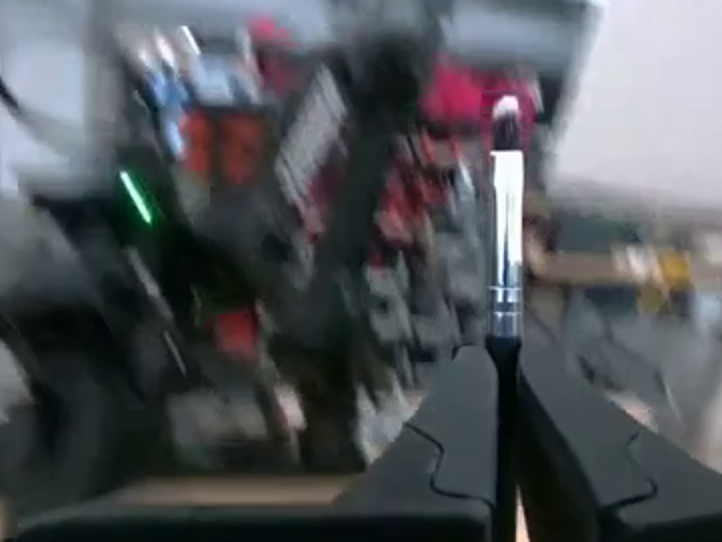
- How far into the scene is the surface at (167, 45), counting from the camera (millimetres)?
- It's 4462 millimetres away.
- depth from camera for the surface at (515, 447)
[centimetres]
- Roughly 9.0 centimetres from the viewpoint.
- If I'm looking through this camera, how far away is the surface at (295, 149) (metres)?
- Close to 0.489 metres.
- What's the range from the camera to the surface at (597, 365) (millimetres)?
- Approximately 3206 millimetres.
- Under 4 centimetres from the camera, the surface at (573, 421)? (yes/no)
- No
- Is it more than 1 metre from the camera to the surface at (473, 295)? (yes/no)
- Yes
